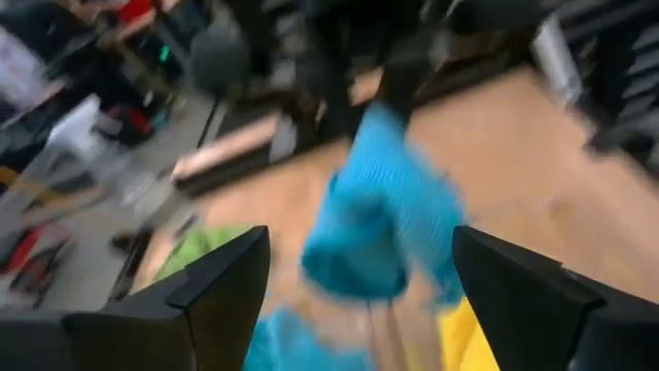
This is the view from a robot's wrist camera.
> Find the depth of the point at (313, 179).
Approximately 0.557 m
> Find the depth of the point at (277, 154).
Approximately 0.614 m
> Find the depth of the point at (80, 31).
Approximately 3.469 m
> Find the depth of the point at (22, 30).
Approximately 3.190 m
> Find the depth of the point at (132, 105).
Approximately 3.530 m
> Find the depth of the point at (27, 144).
Approximately 4.057 m
